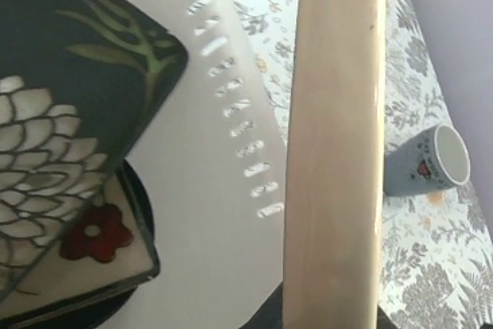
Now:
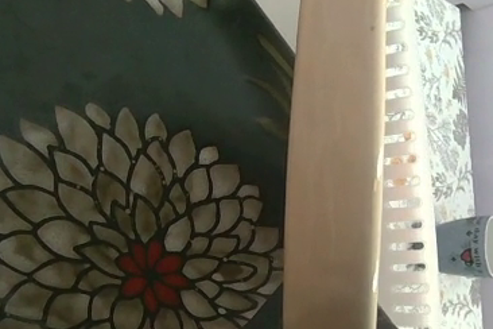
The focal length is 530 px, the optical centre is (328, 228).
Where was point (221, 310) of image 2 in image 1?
[23, 214]
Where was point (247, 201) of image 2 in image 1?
[60, 119]
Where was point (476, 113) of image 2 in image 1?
[432, 38]
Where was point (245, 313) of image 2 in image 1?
[49, 212]
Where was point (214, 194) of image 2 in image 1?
[19, 117]
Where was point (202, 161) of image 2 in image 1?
[2, 89]
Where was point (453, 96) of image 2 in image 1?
[399, 25]
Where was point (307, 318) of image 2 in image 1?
moved
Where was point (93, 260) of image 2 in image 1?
out of view
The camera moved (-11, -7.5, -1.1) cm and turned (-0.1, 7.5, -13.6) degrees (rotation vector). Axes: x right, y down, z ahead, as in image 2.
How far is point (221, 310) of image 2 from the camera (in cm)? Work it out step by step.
In image 1: (23, 214)
Lens distortion: small
Corrected for the turn = (23, 214) rotated by (0.1, -7.5, 13.6) degrees = (-63, 125)
Disparity in x = -63 - 221 = -284 px
Pixels from centre = -63 - 328 = -391 px
Depth = (focal length · move right - pixels from centre · move ahead) / disparity = (530 · (-11) - (-391) · (-1.1)) / (-284) = (-5830 - 430.1) / (-284) = -6260.1 / (-284) = 22.0 cm
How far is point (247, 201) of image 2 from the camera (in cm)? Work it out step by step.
In image 1: (60, 119)
Lens distortion: small
Corrected for the turn = (60, 119) rotated by (0.1, -7.5, 13.6) degrees = (4, 37)
Disparity in x = 4 - 247 = -243 px
Pixels from centre = 4 - 328 = -324 px
Depth = (focal length · move right - pixels from centre · move ahead) / disparity = (530 · (-11) - (-324) · (-1.1)) / (-243) = (-5830 - 356.4) / (-243) = -6186.4 / (-243) = 25.5 cm
